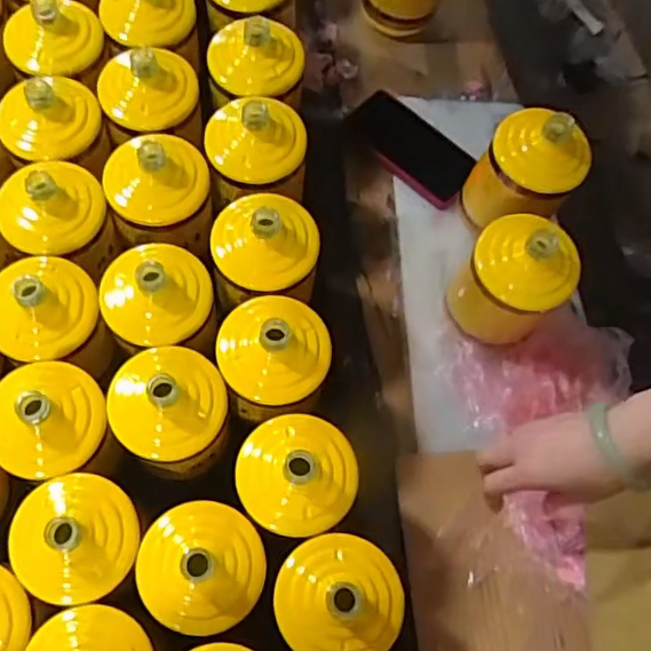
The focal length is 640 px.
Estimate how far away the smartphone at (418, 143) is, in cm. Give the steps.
Opposite edges: (353, 109), (460, 193)
Real size parallel to the image plane ≈ 16.5 cm
Apparent size = √((460 − 353)² + (193 − 109)²) = 136 px
Distance = focal length × real size ÷ apparent size = 640 × 16.5 ÷ 136 = 77.6 cm
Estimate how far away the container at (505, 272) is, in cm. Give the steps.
Opposite edges: (455, 324), (564, 230)
Real size parallel to the image plane ≈ 14.5 cm
Apparent size = √((564 − 455)² + (324 − 230)²) = 144 px
Distance = focal length × real size ÷ apparent size = 640 × 14.5 ÷ 144 = 64.4 cm
